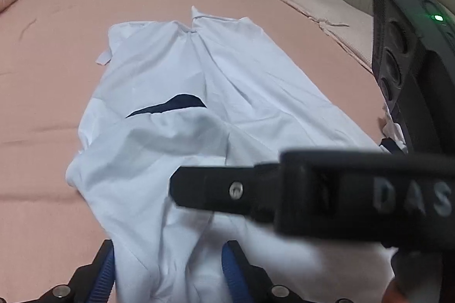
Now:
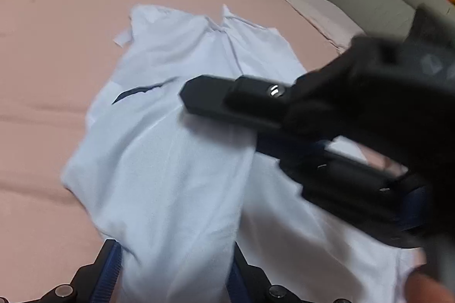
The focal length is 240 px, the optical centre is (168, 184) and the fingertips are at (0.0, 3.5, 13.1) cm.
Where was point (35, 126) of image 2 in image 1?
[38, 145]
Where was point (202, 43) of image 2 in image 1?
[175, 47]
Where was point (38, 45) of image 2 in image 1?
[32, 77]
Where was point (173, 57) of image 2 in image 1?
[147, 64]
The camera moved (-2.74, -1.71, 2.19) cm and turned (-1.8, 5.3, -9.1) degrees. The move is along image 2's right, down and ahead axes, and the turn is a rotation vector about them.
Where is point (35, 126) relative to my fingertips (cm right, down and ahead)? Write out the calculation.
Match in image 1: (38, 145)
Lens distortion: significant, but it mostly cancels in the depth
Corrected for the turn = (38, 145) rotated by (1.8, -5.3, 9.1) degrees = (16, 112)
Disparity in x = 16 - 35 = -19 px
Pixels from centre = 16 - 168 = -152 px
Depth = (focal length * move right - pixels from centre * move ahead) / disparity = (240 * (-2.74) - (-152) * 2.19) / (-19) = (-657.6 - (-332.88)) / (-19) = -324.72 / (-19) = 17.1 cm
Right of the camera ≈ -11.0 cm
Down from the camera ≈ -4.8 cm
From the fingertips = (right, down, depth) - fingertips = (-11.0, -4.8, 17.1) - (0.0, 3.5, 13.1) = (-11.0, -8.3, 4.0) cm
Between the fingers? no
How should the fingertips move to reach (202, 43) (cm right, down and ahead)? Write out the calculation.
Match in image 1: (175, 47)
Lens distortion: significant, but it mostly cancels in the depth
Corrected for the turn = (175, 47) rotated by (1.8, -5.3, 9.1) degrees = (175, 38)
Disparity in x = 175 - 202 = -27 px
Pixels from centre = 175 - 168 = 7 px
Depth = (focal length * move right - pixels from centre * move ahead) / disparity = (240 * (-2.74) - 7 * 2.19) / (-27) = (-657.6 - 15.33) / (-27) = -672.93 / (-27) = 24.9 cm
Right of the camera ≈ 4.1 cm
Down from the camera ≈ -16.9 cm
From the fingertips = (right, down, depth) - fingertips = (4.1, -16.9, 24.9) - (0.0, 3.5, 13.1) = (4.1, -20.4, 11.8) cm
Between the fingers? no
